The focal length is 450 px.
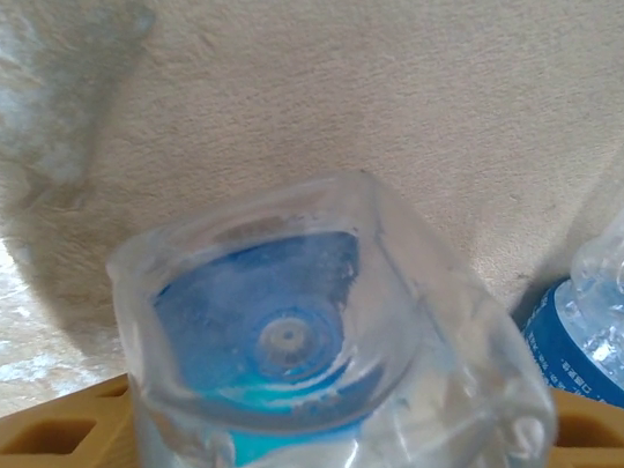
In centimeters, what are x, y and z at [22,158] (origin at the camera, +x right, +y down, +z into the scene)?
(-4.3, -1.1, 6.5)

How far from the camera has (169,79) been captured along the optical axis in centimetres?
6.5

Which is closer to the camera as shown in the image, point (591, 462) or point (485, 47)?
point (591, 462)

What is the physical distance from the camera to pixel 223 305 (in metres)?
0.084

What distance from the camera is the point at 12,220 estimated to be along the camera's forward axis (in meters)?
0.070

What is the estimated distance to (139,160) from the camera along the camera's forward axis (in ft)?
0.232

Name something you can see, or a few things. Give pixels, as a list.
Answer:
- blue label (286, 342)

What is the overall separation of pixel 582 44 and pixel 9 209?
0.348 feet

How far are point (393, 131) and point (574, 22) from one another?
0.127 ft

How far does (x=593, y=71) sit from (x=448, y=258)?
0.050 metres

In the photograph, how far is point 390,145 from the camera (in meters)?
0.086

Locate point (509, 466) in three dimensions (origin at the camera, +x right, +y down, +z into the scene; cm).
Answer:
(2.9, 3.4, 6.7)

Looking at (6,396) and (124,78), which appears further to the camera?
(6,396)

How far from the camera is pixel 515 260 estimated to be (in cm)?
12.5

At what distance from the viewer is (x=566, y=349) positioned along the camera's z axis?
11.6 centimetres

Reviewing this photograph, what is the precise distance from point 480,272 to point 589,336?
0.032 m

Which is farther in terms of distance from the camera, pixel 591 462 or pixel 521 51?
pixel 521 51

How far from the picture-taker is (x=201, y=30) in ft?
0.204
